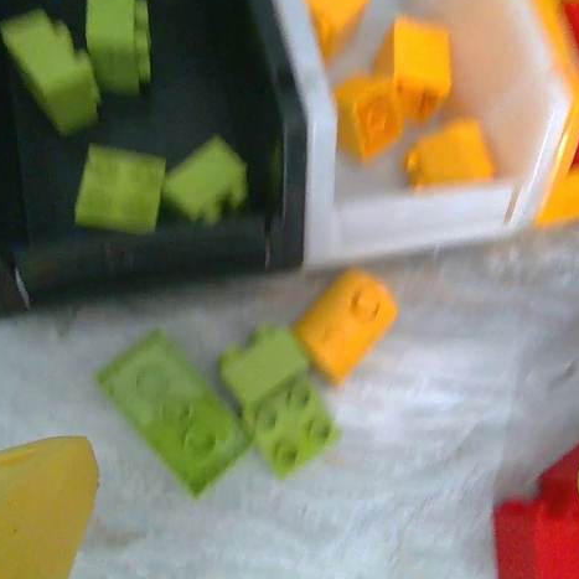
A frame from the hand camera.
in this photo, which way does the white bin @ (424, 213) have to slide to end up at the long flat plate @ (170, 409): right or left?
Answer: Left
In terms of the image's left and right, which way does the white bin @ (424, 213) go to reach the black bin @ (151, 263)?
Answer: Left
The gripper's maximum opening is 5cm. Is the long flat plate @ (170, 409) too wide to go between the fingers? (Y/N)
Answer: N
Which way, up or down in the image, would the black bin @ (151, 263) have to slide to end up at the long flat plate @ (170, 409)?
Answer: Down
